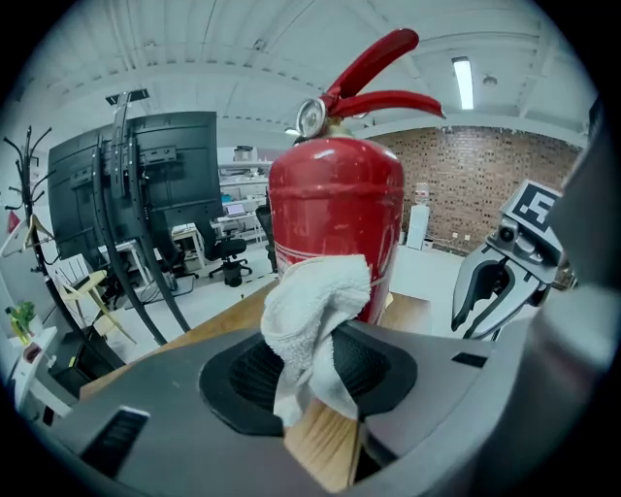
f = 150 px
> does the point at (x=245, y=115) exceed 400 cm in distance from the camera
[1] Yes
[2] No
2
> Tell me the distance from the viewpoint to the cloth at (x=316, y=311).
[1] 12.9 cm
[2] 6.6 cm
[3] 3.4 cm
2
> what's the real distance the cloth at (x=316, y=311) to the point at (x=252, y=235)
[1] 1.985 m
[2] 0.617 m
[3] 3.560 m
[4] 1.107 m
3
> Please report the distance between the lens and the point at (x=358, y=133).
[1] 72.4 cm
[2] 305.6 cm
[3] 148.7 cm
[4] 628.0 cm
2
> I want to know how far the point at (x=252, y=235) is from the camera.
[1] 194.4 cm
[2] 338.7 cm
2
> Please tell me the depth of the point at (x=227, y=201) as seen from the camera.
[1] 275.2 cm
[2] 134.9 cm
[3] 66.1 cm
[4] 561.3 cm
1
